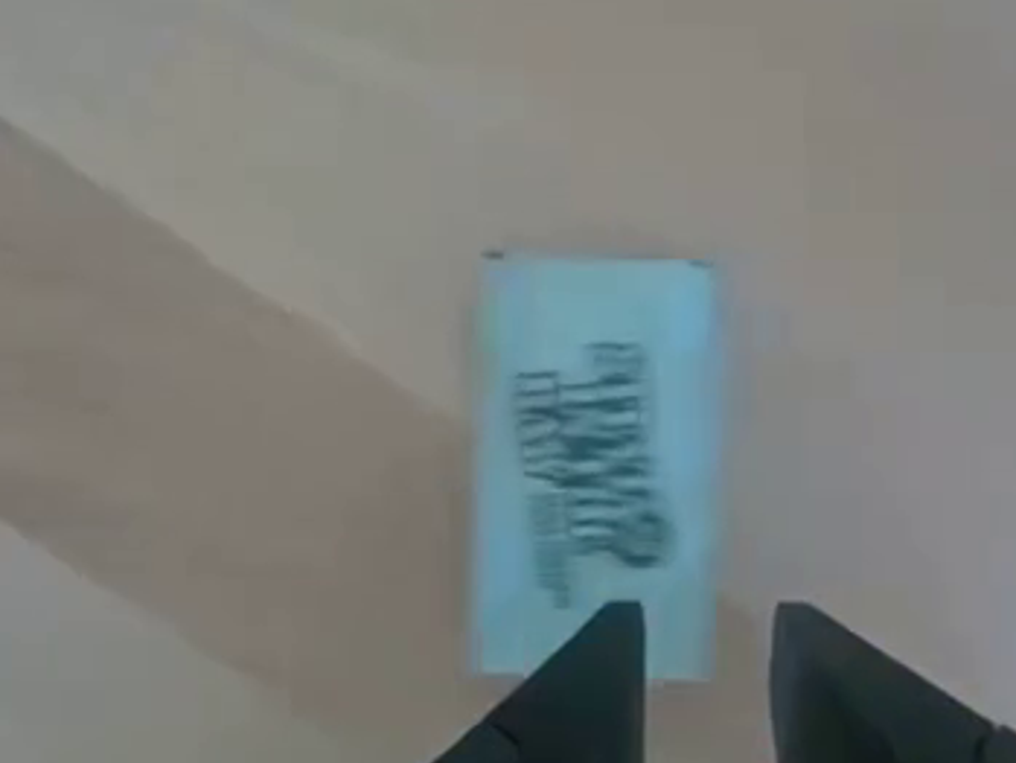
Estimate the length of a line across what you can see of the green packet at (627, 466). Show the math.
Actual size ≈ 3.6 cm
Endpoints: (477, 463), (721, 469)
Size in the image = √((721 - 477)² + (469 - 463)²) = 244 px
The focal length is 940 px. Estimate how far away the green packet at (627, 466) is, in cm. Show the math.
Distance = focal length × actual size / size in the image = 940 × 3.6 / 244 = 13.9 cm
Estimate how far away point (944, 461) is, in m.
0.138
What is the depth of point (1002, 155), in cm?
14.0
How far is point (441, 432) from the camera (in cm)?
13.7
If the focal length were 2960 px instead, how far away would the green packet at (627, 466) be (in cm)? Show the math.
Distance = focal length × actual size / size in the image = 2960 × 3.6 / 244 = 43.7 cm
